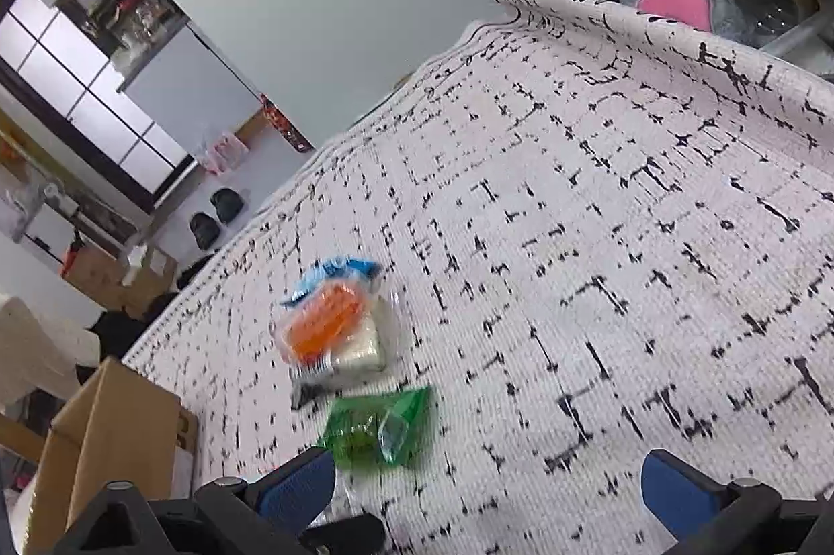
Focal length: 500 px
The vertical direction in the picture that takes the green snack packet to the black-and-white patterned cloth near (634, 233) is up.
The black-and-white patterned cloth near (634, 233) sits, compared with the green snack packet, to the right in the photo.
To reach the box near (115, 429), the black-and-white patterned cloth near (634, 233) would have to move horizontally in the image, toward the left.
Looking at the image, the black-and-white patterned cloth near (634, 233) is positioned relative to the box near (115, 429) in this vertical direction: up.
